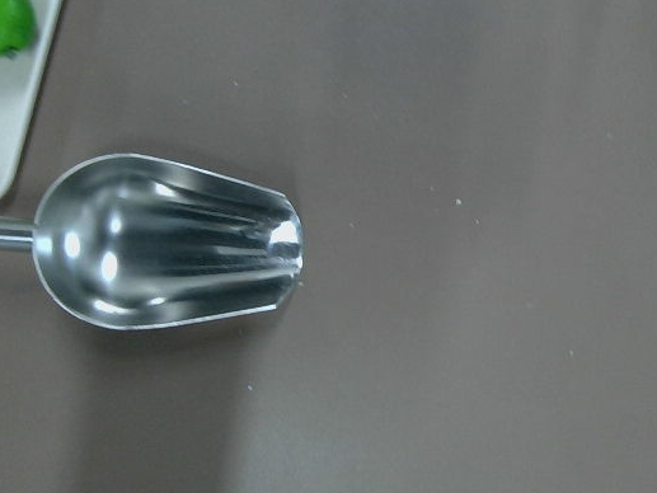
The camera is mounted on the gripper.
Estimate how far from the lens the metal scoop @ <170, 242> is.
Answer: 360 mm.
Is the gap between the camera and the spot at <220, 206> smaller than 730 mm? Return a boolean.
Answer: True
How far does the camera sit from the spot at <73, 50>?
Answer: 379 mm.
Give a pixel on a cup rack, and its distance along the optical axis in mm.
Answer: Not in this picture.
